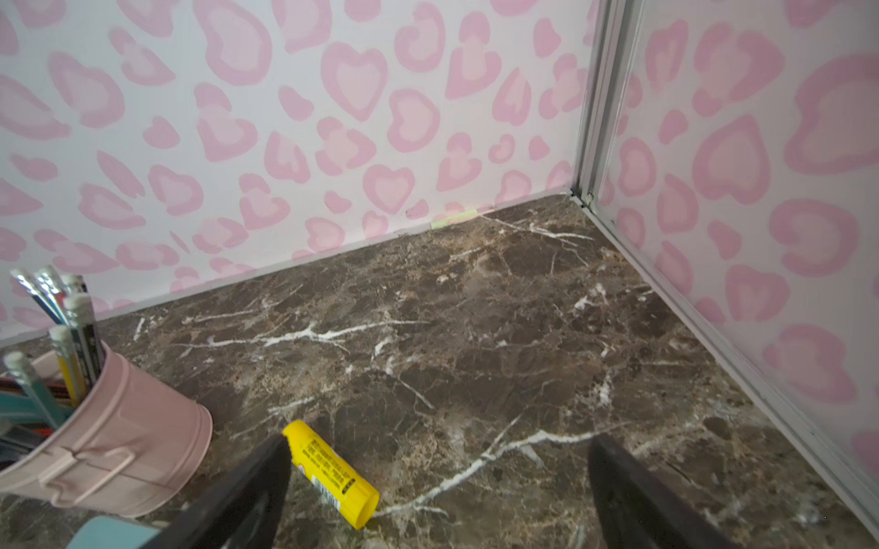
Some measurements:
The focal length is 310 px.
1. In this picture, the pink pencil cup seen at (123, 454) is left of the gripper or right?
left
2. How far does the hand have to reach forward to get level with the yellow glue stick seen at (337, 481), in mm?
80 millimetres
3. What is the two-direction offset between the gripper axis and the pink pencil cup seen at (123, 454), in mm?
left: 230 millimetres; down: 122 millimetres
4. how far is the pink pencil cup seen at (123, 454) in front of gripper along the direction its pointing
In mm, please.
82 millimetres
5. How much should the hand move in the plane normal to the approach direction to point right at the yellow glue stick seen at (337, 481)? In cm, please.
left: 7.6 centimetres; down: 14.7 centimetres
